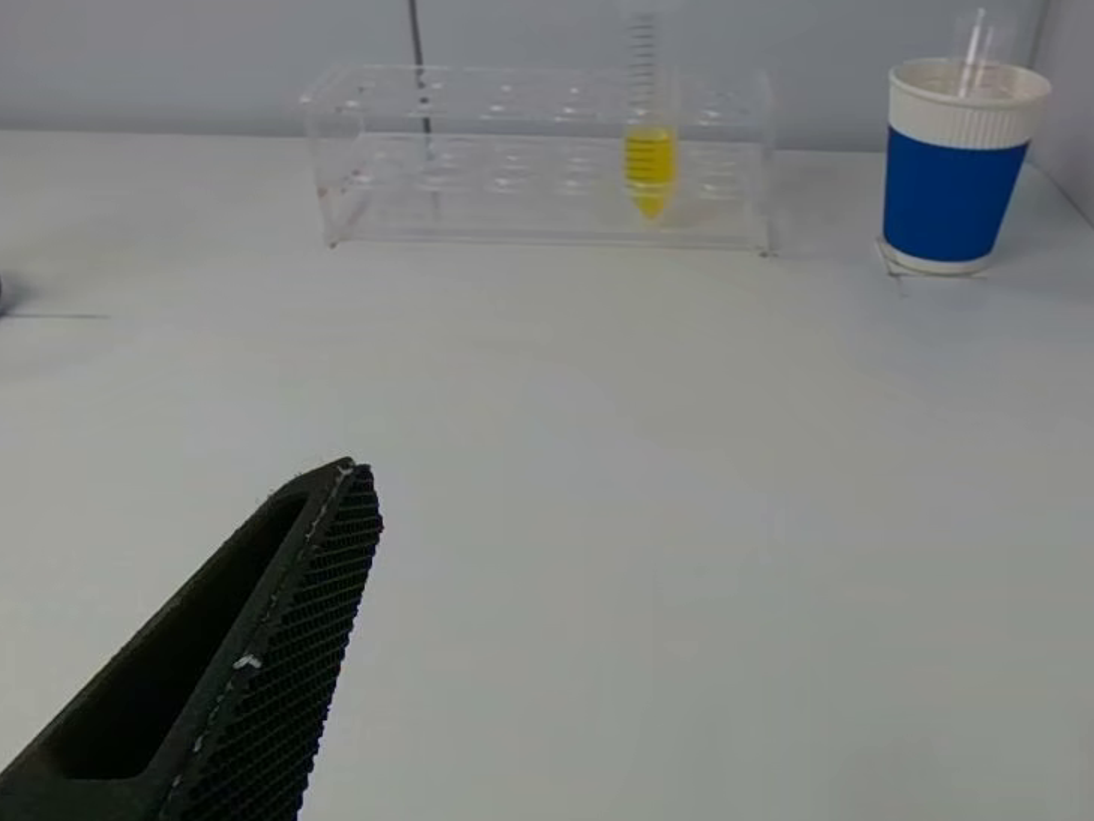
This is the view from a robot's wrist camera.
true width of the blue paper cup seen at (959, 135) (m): 0.06
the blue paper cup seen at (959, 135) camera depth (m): 0.45
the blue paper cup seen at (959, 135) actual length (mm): 89
